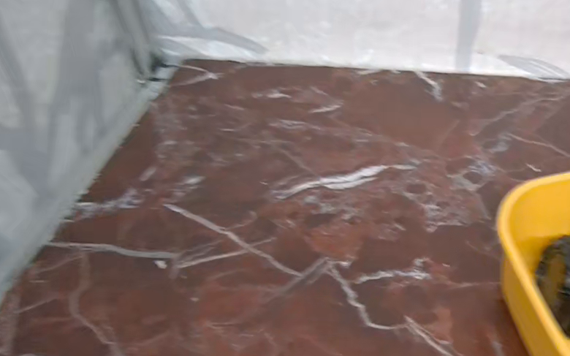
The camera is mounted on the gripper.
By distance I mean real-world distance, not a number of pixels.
Pixel (386, 176) and pixel (353, 296) sit about 12.7 centimetres from each other.
Pixel (468, 150) and pixel (403, 82) sit about 13.0 centimetres from each other.
Pixel (85, 309) and pixel (499, 85) sit about 43.6 centimetres from each other.
The difference in camera distance, pixel (499, 85) minus pixel (468, 150), is 7.2 centimetres.
The camera is separated from pixel (85, 309) by 38.6 centimetres.
The photo places pixel (386, 176) at a depth of 43.7 centimetres.
Between pixel (403, 82) and pixel (164, 194), the object deeper in the scene is pixel (403, 82).
